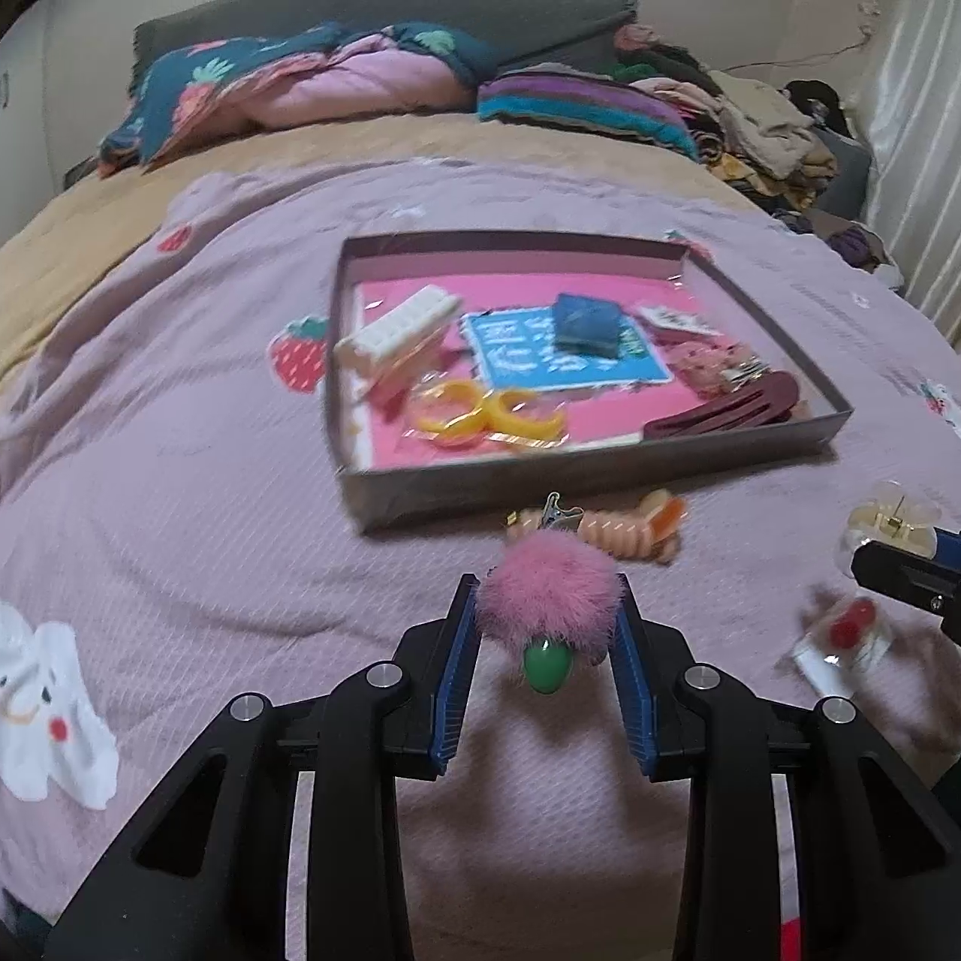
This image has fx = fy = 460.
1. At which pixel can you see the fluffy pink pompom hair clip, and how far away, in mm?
(547, 601), 98 mm
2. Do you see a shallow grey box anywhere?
Yes
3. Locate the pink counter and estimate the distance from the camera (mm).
Not in frame
